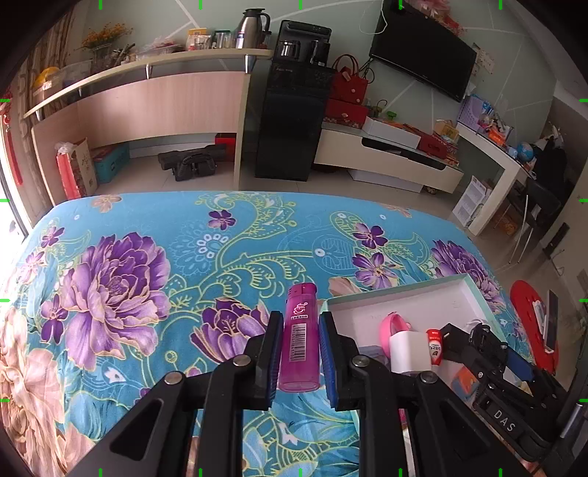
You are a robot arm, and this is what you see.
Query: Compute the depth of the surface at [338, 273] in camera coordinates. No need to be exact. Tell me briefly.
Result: Close to 12 inches.
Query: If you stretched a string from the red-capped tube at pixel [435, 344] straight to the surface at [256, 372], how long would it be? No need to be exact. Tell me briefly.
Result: About 10 inches apart.
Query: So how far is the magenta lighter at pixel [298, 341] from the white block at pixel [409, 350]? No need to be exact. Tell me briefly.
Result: Approximately 5 inches.
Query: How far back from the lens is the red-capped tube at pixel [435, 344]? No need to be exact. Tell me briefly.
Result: It's 9 inches away.
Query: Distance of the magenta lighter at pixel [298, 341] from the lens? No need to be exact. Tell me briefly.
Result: 4 inches from the camera.
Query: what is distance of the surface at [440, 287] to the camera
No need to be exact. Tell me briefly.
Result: It's about 13 inches away.
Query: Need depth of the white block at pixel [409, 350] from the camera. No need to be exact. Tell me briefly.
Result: Close to 7 inches.
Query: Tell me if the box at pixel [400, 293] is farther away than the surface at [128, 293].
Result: yep
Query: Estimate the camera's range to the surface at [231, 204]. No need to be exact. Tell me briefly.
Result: 14 inches from the camera.
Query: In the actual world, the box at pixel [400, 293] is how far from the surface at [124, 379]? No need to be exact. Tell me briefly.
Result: Somewhere around 14 inches.
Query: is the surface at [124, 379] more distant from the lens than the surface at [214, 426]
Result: yep
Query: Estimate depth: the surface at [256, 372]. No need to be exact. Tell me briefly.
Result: The depth is 3 inches.
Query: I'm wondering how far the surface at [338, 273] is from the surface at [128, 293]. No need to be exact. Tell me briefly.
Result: Around 11 inches.
